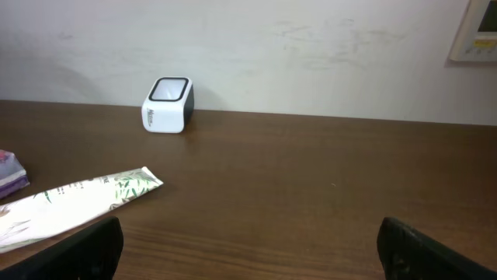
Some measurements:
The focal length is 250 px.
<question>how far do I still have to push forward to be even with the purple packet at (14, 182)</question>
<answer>23.1 centimetres.</answer>
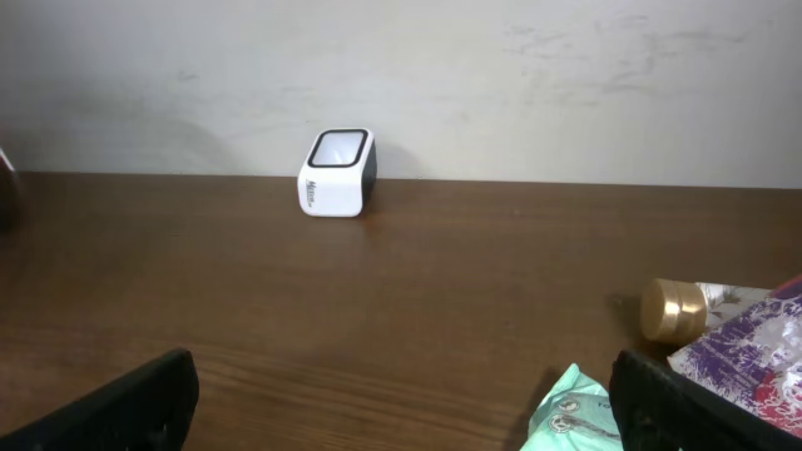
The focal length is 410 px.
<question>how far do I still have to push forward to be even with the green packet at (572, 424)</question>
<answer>9.0 centimetres.</answer>
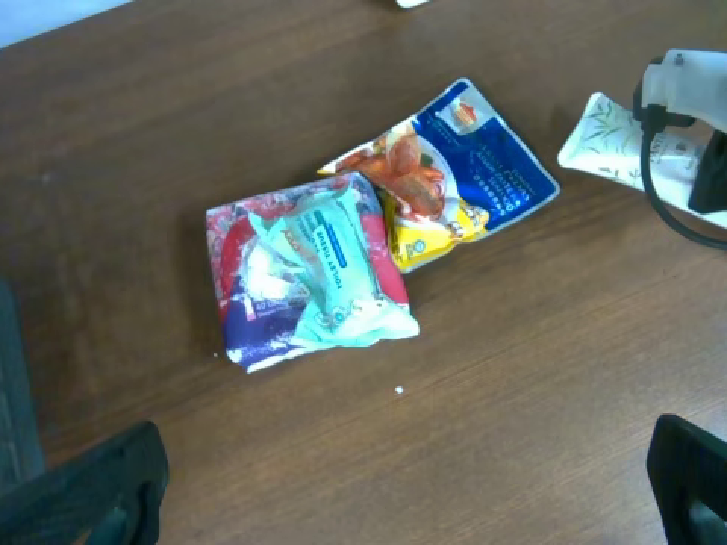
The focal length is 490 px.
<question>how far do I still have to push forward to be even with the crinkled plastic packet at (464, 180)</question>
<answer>33.5 centimetres.</answer>
